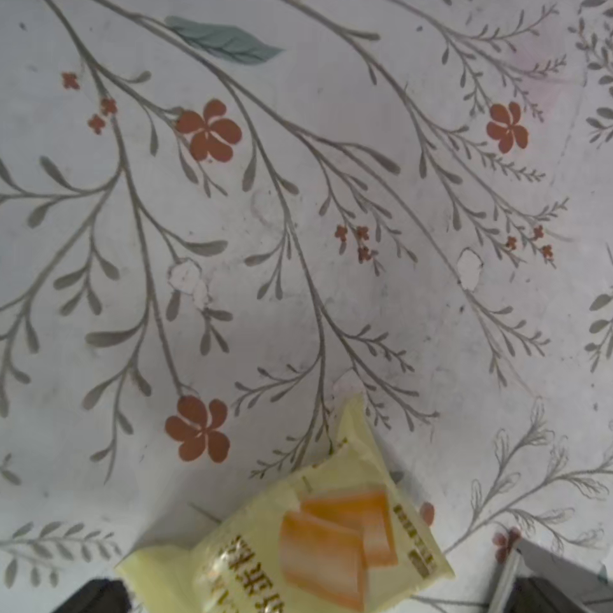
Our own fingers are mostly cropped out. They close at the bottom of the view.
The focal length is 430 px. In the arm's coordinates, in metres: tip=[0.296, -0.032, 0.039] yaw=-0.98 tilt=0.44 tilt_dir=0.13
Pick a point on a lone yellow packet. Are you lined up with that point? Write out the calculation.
Lone yellow packet: at (296, 571)
Where the gripper would land: (318, 568)
Error right in the image ≈ -0.005 m
Error up in the image ≈ 0.000 m
Image right, in the arm's axes = (cos(yaw), sin(yaw)) = (cos(-0.98), sin(-0.98)) = (0.557, -0.830)
Image up, in the arm's axes = (-sin(yaw), cos(yaw)) = (0.830, 0.557)
Move = error right × image right + error up × image up = -0.005 × (0.557, -0.830) + 0.000 × (0.830, 0.557) = (-0.003, 0.004) m
Goal = tip + move = (0.296, -0.032) + (-0.003, 0.004) = (0.293, -0.028) m
Length of the move = √((-0.003)² + 0.004²) = 0.005 m
Lined up (within 0.02 m)? 0.005 < 0.02, so yes
